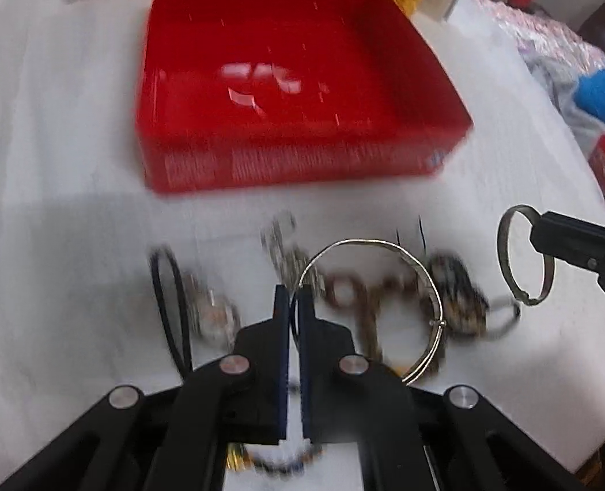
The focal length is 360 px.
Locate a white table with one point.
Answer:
(3, 156)

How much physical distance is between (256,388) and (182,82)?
29.4cm

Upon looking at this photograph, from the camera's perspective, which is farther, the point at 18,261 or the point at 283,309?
the point at 18,261

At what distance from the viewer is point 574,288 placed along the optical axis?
0.969 feet

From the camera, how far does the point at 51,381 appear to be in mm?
177

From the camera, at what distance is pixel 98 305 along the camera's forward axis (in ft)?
0.67

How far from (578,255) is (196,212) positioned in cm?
23.7

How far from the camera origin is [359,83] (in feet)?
1.09

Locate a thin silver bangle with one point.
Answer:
(369, 243)

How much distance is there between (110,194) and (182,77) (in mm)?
135

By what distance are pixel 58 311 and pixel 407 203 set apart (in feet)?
0.91

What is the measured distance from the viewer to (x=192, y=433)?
0.06 meters

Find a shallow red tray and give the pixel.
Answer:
(291, 173)

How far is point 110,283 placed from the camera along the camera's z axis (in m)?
0.21

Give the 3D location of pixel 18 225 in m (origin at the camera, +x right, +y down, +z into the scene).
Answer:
(-0.215, -0.009, 0.205)

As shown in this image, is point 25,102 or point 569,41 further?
point 569,41

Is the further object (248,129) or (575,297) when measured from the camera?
(575,297)

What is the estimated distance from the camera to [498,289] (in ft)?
0.89

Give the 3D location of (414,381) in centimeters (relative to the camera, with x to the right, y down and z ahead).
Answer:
(7.9, 9.7, 22.9)

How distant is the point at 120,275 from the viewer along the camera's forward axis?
0.21m
